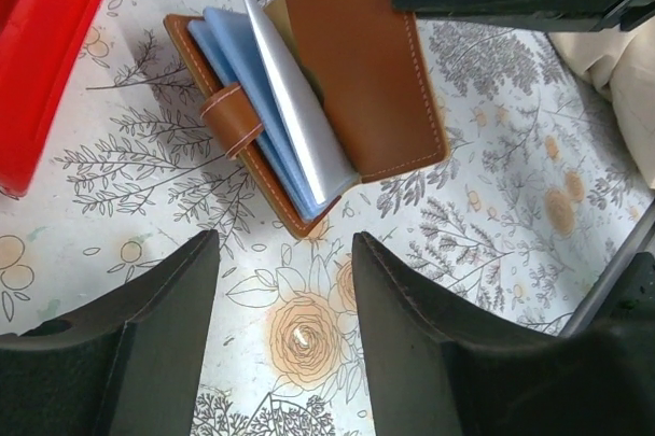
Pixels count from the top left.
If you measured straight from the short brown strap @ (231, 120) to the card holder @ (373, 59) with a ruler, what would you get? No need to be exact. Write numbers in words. Seven centimetres.
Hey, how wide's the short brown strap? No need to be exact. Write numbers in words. Two centimetres.
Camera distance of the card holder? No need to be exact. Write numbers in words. Twenty centimetres.
